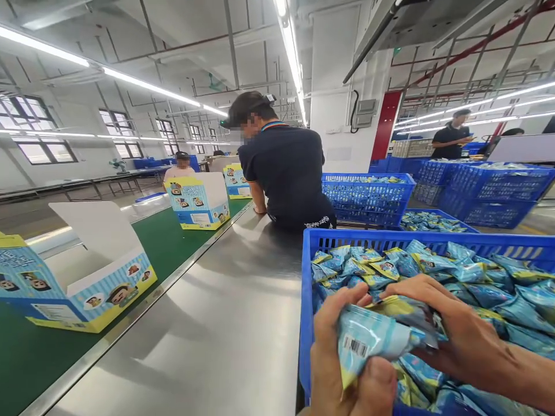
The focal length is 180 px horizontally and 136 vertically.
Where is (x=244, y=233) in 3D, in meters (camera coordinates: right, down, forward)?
(-0.198, 0.196, 1.036)

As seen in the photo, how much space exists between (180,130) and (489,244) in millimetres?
7755

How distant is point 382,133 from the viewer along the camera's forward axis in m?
2.184

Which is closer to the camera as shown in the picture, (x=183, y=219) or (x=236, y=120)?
(x=236, y=120)

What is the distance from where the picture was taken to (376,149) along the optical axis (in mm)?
2294

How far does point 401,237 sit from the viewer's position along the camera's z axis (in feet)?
1.889

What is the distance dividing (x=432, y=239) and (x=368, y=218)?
0.782m

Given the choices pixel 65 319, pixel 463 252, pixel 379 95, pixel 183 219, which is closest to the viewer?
pixel 65 319

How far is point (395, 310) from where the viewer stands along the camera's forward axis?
18.4 cm

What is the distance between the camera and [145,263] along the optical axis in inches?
20.32

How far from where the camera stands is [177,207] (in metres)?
0.864

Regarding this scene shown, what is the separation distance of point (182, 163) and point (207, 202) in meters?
1.608

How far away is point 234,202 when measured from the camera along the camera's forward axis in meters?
1.560

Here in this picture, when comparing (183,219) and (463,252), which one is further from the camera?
(183,219)

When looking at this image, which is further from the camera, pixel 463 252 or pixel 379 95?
pixel 379 95

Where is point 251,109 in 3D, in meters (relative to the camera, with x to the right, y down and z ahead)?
(-0.112, -0.541, 0.742)

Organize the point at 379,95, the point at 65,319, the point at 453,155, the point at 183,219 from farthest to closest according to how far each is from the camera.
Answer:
the point at 453,155 → the point at 379,95 → the point at 183,219 → the point at 65,319

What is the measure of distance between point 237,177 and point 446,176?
2.709 metres

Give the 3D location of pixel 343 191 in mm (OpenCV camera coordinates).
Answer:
(450, -147, 1318)

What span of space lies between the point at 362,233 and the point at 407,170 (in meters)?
3.326

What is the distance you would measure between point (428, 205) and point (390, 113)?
1.739m

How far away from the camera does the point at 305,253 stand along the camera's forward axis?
0.469 meters

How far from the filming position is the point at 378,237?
1.902ft
